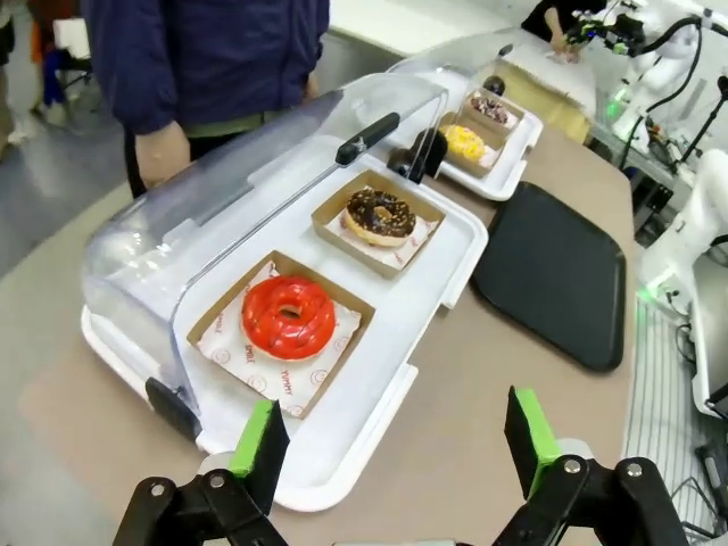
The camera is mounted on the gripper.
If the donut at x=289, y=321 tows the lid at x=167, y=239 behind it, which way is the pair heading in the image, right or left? Right.
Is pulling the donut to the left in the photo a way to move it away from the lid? No.
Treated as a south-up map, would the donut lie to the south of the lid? No.
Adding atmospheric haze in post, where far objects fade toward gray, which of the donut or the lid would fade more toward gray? The donut.
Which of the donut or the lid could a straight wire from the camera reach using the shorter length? The lid.
